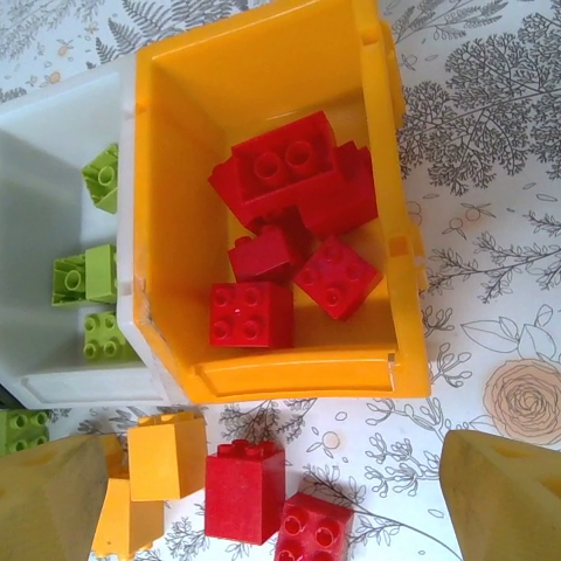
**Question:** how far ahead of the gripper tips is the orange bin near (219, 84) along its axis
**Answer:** 19.3 centimeters forward.

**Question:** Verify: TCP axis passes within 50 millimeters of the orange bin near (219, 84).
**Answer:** No

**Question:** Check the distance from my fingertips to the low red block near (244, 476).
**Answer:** Roughly 14.1 centimeters.

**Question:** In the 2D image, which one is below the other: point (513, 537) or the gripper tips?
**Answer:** Point (513, 537).

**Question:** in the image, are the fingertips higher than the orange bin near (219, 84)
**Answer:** No.

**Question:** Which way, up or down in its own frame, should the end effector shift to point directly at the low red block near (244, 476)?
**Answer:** Down.

